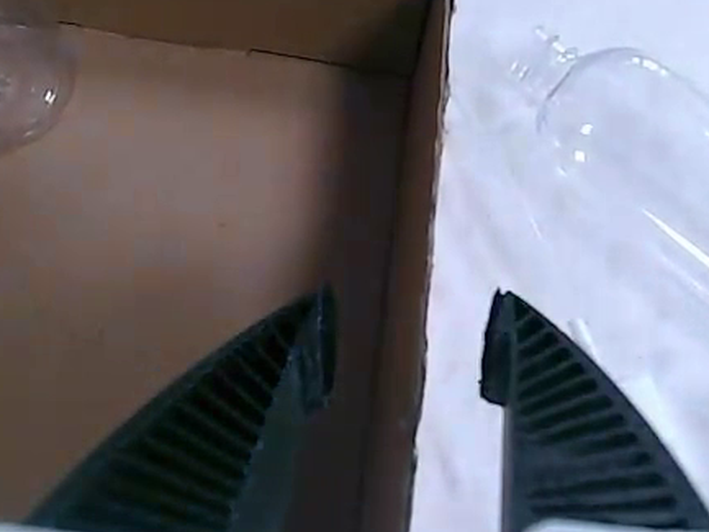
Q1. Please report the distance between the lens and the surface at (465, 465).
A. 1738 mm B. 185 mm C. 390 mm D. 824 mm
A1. B

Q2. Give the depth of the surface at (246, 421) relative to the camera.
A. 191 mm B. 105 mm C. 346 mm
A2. B

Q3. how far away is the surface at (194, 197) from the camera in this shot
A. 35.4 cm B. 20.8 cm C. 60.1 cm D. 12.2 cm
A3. B

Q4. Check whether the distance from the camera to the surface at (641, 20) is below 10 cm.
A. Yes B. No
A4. B

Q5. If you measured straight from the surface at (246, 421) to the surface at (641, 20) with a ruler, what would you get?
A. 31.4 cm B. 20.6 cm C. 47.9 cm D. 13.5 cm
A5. B

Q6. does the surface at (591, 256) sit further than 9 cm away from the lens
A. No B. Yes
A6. B

